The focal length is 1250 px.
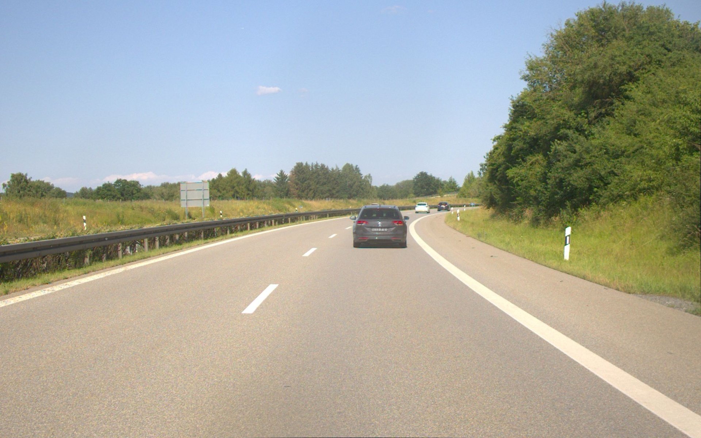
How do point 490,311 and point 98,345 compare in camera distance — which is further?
point 490,311

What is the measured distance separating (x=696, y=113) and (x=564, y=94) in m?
30.5

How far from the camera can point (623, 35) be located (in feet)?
209

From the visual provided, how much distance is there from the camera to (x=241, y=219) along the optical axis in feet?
184

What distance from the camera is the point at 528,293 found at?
2084 cm

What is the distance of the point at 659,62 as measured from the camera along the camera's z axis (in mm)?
55627

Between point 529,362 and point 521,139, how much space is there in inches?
2546

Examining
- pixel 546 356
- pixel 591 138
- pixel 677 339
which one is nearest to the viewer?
pixel 546 356

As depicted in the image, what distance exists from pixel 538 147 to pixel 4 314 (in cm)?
5824

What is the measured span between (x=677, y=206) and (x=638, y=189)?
6.29 m

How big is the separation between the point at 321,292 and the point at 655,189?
89.3 feet

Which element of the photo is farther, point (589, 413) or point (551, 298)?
point (551, 298)

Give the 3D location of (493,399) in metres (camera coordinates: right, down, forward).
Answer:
(1.12, 1.42, 9.65)

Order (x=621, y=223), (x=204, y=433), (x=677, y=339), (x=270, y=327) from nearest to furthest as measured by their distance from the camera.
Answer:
(x=204, y=433)
(x=677, y=339)
(x=270, y=327)
(x=621, y=223)

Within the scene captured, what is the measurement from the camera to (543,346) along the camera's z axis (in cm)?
1322

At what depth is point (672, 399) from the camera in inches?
383

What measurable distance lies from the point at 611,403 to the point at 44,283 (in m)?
14.2

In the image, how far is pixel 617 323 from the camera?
15886 millimetres

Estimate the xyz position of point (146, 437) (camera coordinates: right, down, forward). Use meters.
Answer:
(-1.28, 1.41, 7.97)

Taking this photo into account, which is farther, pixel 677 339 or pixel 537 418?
pixel 677 339

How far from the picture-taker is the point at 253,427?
8409mm

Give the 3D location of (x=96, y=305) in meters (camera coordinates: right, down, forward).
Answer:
(-3.57, 1.28, 17.72)

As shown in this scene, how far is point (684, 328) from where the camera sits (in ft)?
49.8
